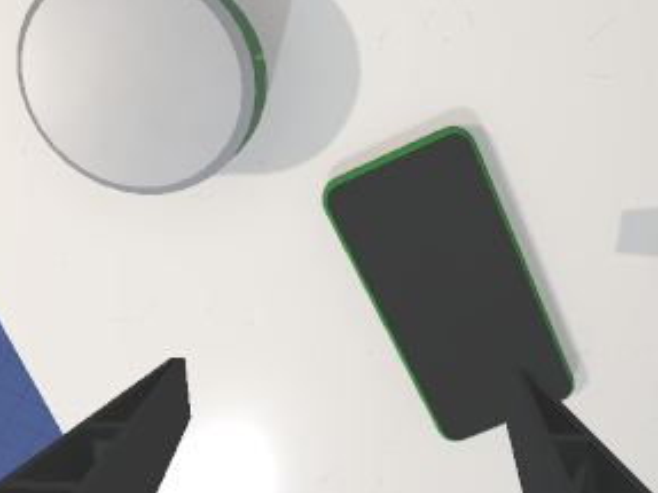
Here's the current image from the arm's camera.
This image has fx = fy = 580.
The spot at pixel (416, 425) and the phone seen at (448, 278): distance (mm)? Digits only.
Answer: 86
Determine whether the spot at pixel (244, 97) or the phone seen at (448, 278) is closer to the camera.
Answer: spot at pixel (244, 97)
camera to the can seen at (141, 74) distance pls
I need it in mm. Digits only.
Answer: 212
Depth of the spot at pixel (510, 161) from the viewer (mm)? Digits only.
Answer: 248
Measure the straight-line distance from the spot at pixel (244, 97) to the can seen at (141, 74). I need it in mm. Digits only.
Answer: 37
